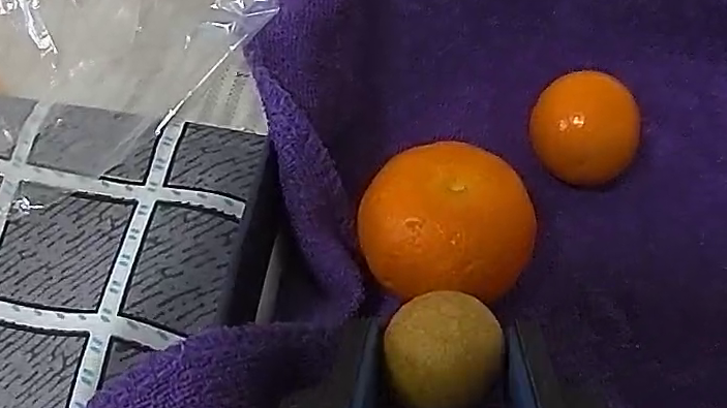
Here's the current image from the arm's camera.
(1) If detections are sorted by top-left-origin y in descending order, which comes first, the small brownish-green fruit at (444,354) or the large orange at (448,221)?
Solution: the small brownish-green fruit
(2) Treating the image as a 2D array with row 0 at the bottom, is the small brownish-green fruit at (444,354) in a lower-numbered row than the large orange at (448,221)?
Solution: yes
